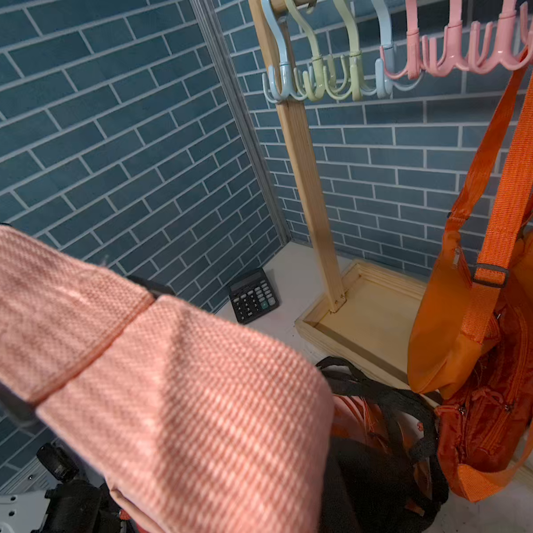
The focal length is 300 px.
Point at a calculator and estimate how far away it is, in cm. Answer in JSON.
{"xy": [252, 296], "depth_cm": 82.6}
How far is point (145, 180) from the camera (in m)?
0.689
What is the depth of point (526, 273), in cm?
43.5
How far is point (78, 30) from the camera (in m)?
0.544
